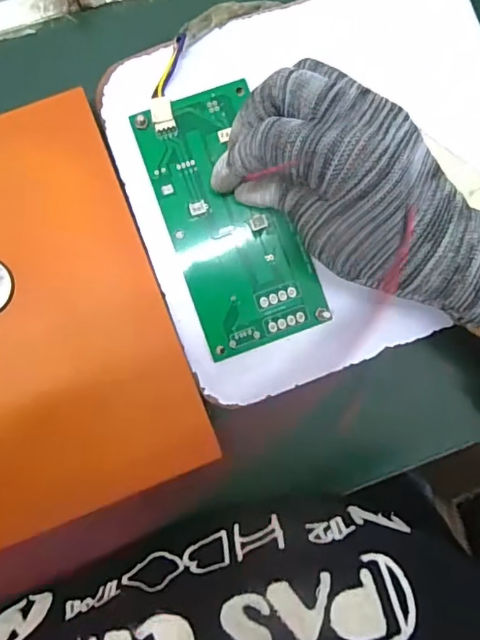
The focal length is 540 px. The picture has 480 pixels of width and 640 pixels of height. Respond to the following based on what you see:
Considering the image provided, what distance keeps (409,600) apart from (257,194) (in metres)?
0.177

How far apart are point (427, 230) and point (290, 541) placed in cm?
14.2

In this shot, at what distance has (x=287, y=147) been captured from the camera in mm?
215

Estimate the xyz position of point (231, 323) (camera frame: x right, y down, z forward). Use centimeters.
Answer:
(-0.4, -0.1, 27.6)

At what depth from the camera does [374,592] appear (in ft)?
0.711

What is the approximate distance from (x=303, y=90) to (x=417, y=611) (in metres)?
0.205

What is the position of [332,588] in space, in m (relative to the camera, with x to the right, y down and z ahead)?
(0.035, 0.098, 0.219)

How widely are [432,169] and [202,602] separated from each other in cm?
19.5

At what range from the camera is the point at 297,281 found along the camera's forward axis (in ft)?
0.916

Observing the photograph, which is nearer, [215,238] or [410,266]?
[410,266]

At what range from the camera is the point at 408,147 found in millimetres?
208

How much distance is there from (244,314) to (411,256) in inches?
3.53

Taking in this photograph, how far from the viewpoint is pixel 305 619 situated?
212 millimetres

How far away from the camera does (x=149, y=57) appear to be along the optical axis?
0.267 meters

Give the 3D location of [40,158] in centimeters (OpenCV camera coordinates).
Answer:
(-10.3, -8.6, 26.3)

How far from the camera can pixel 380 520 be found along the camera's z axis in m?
0.247

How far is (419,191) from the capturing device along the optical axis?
0.213 m

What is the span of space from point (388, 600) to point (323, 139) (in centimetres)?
17.5

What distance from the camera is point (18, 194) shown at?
0.864ft
